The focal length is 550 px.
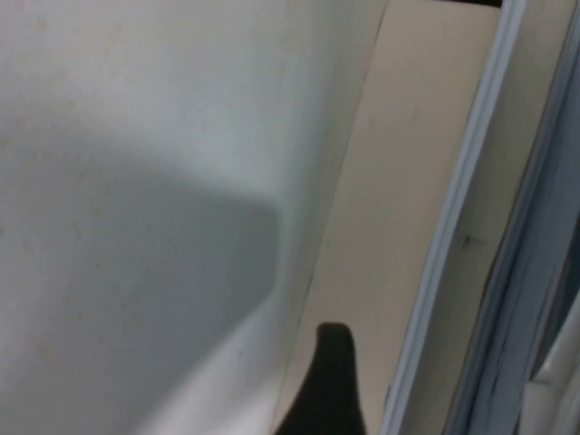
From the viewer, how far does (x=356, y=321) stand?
179 millimetres

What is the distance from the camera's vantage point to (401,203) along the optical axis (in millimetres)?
175

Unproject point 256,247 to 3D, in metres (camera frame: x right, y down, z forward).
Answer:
(-0.007, 0.005, 0.130)

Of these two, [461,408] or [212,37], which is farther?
[461,408]

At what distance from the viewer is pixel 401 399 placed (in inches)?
6.79

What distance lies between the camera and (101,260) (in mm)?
76

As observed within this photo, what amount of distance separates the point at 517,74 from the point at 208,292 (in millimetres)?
121

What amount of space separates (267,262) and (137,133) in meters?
0.069

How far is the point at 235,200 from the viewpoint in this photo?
0.368 feet

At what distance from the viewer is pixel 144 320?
9.1cm

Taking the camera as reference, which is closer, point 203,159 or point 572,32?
point 203,159

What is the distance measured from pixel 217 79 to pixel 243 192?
0.092 feet

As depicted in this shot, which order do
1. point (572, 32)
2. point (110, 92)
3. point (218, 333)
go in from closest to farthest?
point (110, 92) → point (218, 333) → point (572, 32)

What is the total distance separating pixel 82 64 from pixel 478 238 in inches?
5.55

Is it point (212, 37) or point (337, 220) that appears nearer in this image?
point (212, 37)

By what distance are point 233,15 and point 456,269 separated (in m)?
0.115

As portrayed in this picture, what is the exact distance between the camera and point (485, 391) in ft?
0.607

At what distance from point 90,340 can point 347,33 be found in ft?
0.365

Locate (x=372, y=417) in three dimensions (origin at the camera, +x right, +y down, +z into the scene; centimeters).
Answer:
(2.7, 6.1, 17.4)

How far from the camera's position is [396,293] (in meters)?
0.174

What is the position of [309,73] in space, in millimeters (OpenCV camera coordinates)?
(6, -37, 133)

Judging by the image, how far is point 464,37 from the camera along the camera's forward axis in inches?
6.74

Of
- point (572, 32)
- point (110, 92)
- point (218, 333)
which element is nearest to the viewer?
point (110, 92)
